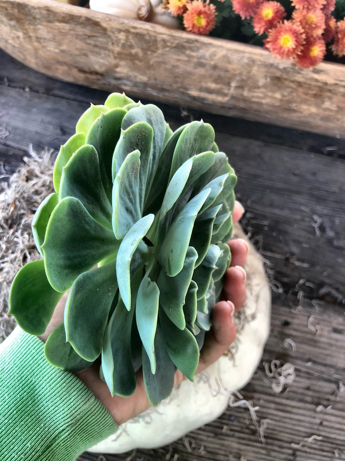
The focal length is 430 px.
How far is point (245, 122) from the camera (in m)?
0.542
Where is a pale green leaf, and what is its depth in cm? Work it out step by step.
Pixel: (148, 316)
Endpoints: (145, 275), (153, 373)
Size in the image = √((153 - 145)² + (373 - 275)²) = 98 px
Real size ≈ 5.7 cm
Depth = focal length · real size / size in the image = 430 · 5.7 / 98 = 25.0 cm
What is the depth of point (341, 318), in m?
0.479
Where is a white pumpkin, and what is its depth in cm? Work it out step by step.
Pixel: (209, 382)
Endpoints: (123, 452), (270, 292)
Size in the image = √((270 - 123)² + (452 - 292)²) = 217 px
Real size ≈ 21.5 cm
Depth = focal length · real size / size in the image = 430 · 21.5 / 217 = 42.6 cm
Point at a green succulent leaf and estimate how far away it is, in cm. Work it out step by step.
Pixel: (119, 351)
Endpoints: (118, 395), (120, 299)
Size in the image = √((120 - 118)² + (395 - 299)²) = 96 px
Real size ≈ 6.2 cm
Depth = focal length · real size / size in the image = 430 · 6.2 / 96 = 27.8 cm
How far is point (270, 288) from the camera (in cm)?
48.8
